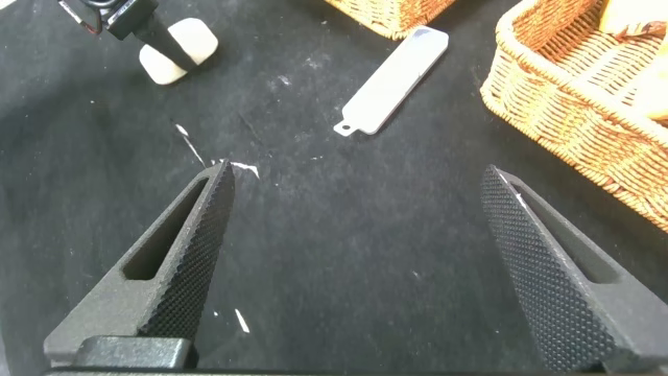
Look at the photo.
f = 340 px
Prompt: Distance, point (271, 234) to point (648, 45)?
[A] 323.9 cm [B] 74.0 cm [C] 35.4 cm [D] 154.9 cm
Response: [C] 35.4 cm

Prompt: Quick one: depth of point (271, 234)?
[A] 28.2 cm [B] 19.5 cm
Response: [A] 28.2 cm

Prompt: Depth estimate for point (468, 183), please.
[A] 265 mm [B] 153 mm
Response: [A] 265 mm

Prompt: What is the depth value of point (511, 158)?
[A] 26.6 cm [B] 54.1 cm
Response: [A] 26.6 cm

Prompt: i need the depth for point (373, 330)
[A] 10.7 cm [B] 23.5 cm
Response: [B] 23.5 cm

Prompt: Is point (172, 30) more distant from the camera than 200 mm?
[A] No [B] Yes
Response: [B] Yes

